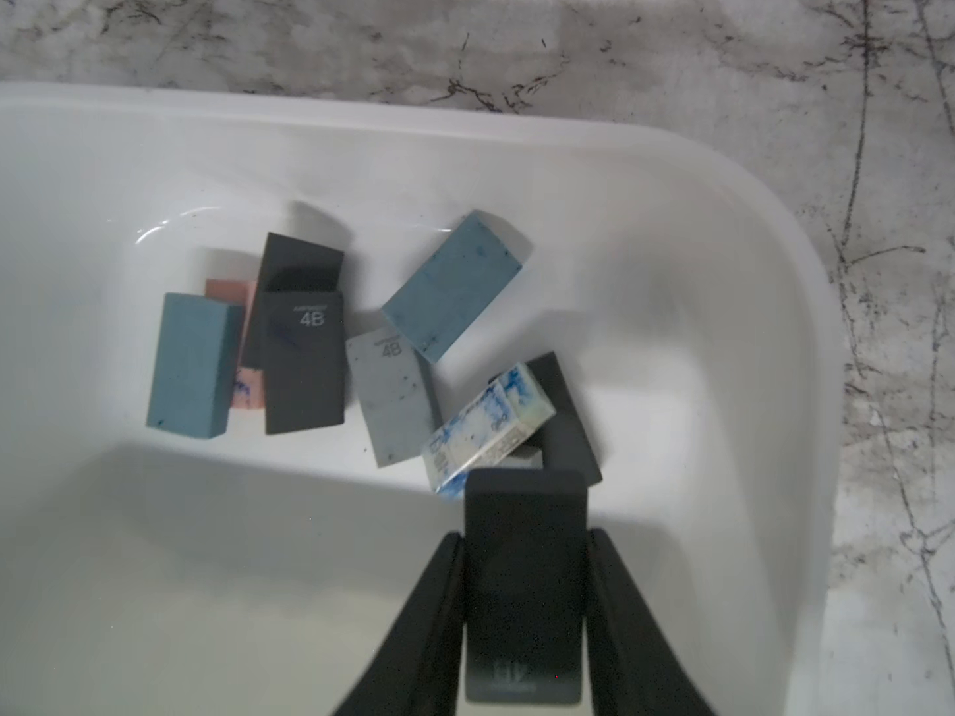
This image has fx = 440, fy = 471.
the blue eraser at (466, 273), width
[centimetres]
Just about 2.4 cm.

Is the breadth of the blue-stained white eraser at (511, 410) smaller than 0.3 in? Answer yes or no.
No.

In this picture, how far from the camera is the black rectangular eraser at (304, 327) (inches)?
I'd say 6.0 in.

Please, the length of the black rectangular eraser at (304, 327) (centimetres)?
My estimate is 4.4 cm.

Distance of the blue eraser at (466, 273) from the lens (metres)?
Roughly 0.150 m.

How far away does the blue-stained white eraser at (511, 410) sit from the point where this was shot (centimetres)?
13.8 cm or so.

